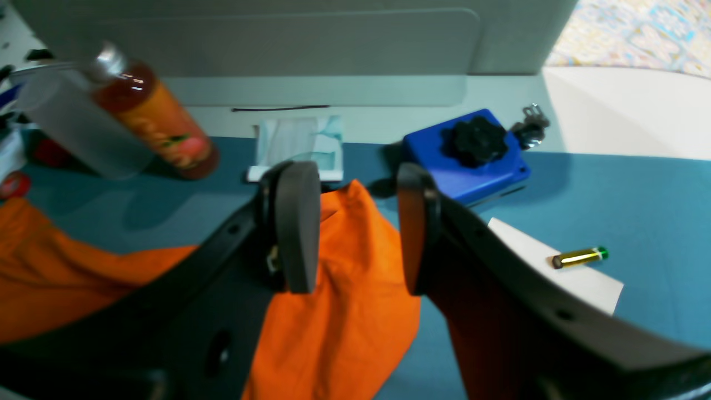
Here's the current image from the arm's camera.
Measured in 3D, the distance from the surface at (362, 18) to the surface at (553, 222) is 33.8 cm.
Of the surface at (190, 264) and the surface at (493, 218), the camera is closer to the surface at (190, 264).
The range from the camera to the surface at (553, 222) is 35.2 cm.
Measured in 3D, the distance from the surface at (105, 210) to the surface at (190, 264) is 44.5 cm.
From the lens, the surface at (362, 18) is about 38.3 cm away.
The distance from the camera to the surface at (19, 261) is 37.4 cm.
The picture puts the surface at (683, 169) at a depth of 37.4 cm.
